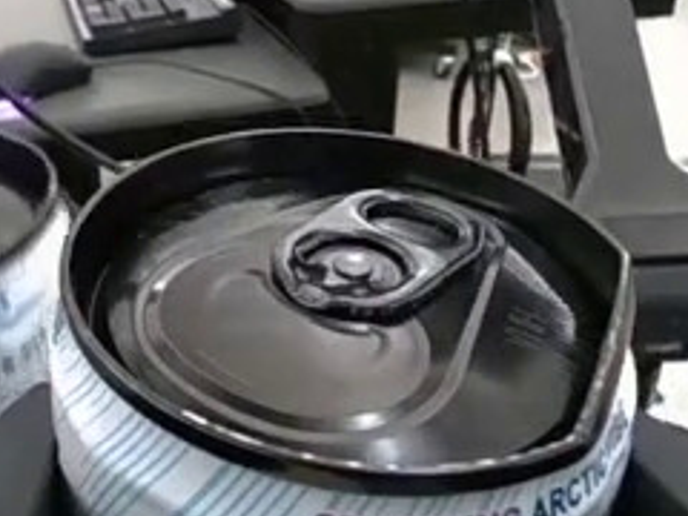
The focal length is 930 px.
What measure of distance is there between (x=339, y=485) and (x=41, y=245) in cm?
6.2

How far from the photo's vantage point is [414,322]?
0.09 m

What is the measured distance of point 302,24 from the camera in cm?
80.6

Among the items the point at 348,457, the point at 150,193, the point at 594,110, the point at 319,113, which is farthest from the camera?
the point at 319,113

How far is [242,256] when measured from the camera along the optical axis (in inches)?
3.72

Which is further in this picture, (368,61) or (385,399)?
(368,61)

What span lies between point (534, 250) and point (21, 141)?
0.08m

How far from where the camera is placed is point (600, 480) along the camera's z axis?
0.08m

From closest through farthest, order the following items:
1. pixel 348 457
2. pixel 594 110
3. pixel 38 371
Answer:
pixel 348 457, pixel 38 371, pixel 594 110

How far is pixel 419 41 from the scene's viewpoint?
0.82m

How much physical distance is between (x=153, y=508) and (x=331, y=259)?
3.2cm

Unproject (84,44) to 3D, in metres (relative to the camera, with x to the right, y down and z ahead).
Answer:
(-0.242, -0.198, 0.842)

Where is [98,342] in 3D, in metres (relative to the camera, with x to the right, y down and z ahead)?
(-0.021, 0.007, 0.079)

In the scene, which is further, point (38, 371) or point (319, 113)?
point (319, 113)

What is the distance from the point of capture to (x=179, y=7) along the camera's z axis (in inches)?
35.06

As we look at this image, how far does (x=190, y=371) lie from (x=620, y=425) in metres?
0.04

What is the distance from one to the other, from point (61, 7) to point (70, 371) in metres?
0.97

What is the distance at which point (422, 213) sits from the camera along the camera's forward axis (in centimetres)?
10.2

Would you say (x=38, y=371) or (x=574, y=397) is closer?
(x=574, y=397)

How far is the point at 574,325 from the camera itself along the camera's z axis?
95mm

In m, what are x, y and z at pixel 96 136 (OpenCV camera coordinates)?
(-0.205, -0.100, 0.748)

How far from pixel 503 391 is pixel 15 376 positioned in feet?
0.21

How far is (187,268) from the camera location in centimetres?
9.2
